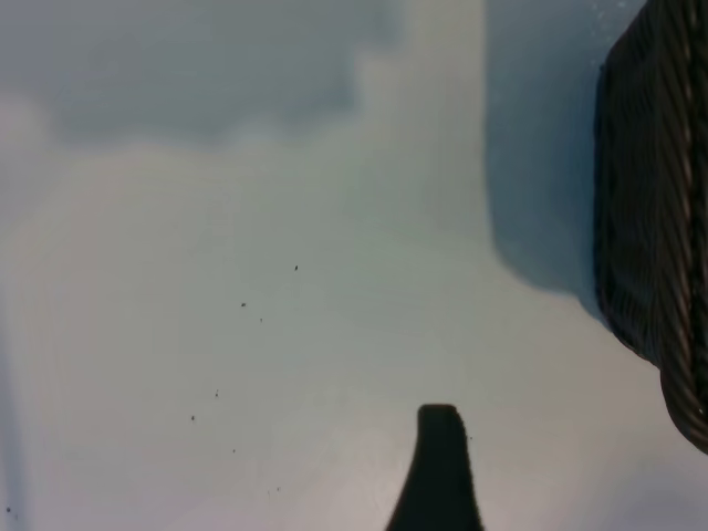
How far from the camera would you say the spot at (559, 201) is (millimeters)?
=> 243 millimeters.
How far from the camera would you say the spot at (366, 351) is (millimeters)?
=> 235 millimeters.
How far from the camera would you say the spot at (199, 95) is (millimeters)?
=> 211 millimeters.
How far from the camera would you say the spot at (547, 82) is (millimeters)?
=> 236 millimeters.
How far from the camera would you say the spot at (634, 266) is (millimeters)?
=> 201 millimeters.
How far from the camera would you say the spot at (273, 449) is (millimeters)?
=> 233 millimeters.
